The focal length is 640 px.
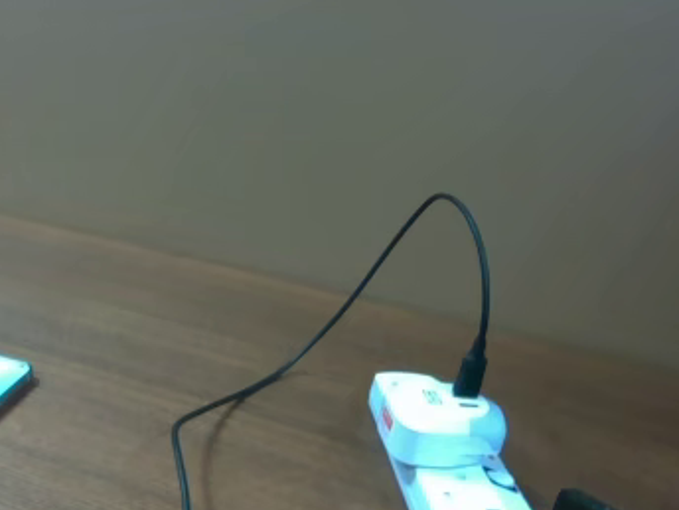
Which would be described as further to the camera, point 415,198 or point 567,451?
point 415,198

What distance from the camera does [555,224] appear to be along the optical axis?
0.599 meters

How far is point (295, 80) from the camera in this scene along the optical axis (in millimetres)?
585

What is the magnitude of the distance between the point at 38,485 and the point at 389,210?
39.3cm

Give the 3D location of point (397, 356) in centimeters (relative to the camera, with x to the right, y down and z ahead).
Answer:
(4.6, 8.6, 54.8)

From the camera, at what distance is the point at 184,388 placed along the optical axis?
441 millimetres

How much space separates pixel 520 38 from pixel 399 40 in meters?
0.095

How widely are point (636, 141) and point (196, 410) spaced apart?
1.362 feet

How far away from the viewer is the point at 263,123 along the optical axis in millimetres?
602

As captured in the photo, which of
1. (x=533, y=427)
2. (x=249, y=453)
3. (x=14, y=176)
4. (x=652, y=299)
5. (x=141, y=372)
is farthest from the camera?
(x=14, y=176)

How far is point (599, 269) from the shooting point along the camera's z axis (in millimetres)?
608

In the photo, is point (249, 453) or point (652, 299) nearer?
point (249, 453)

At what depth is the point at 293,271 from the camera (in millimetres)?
648

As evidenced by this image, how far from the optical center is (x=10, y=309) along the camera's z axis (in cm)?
49.2

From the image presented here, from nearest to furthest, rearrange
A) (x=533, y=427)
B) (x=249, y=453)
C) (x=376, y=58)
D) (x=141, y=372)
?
(x=249, y=453) < (x=141, y=372) < (x=533, y=427) < (x=376, y=58)

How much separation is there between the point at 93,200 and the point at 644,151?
51.4 centimetres

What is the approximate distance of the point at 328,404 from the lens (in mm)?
460

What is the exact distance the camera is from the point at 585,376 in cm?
58.1

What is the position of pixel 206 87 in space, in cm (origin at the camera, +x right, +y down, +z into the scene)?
(-12.7, -15.7, 59.9)

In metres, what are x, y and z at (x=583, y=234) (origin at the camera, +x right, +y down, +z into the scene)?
(0.209, -0.017, 0.598)

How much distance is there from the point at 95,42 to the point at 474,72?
35.1cm

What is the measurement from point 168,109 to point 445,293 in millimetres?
319

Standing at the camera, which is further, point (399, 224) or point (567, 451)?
point (399, 224)
